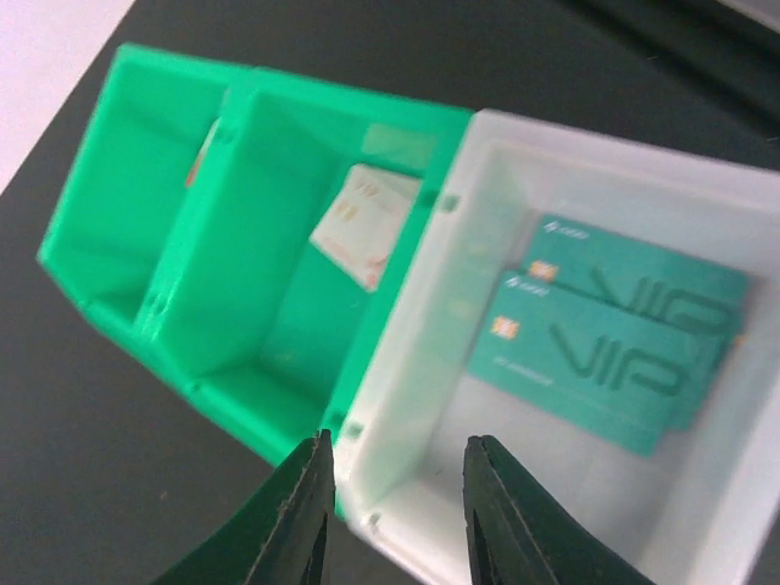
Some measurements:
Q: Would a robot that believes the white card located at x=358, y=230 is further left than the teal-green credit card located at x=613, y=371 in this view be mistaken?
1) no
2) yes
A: 1
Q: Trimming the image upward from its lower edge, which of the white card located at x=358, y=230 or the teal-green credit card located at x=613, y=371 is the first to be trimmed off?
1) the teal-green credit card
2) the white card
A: 1
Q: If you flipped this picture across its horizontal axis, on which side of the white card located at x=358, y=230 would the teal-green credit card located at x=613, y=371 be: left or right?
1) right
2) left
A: 1
